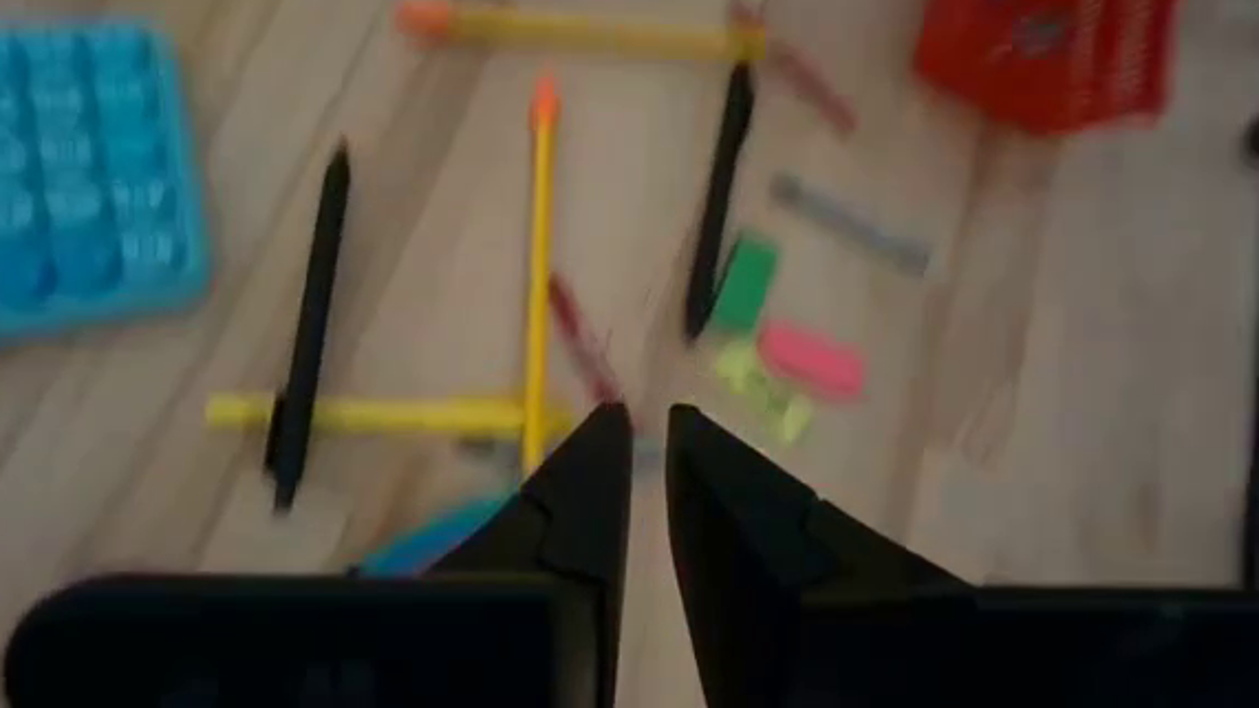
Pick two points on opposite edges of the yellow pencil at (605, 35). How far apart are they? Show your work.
Actual size ≈ 17.4 cm
Edges: (397, 14), (764, 51)
Size in pixels = √((764 - 397)² + (51 - 14)²) = 369 px
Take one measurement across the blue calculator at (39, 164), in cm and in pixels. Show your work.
Actual size ≈ 10.6 cm
Edges: (33, 28), (48, 330)
Size in pixels = √((48 - 33)² + (330 - 28)²) = 302 px
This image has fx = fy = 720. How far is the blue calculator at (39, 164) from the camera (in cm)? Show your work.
Depth = focal length · actual size / size in pixels = 720 · 10.6 / 302 = 25.3 cm
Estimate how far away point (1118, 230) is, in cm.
39.4
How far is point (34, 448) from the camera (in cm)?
24.4
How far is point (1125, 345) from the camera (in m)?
0.378
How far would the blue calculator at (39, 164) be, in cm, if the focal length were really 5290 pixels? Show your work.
Depth = focal length · actual size / size in pixels = 5290 · 10.6 / 302 = 185.7 cm
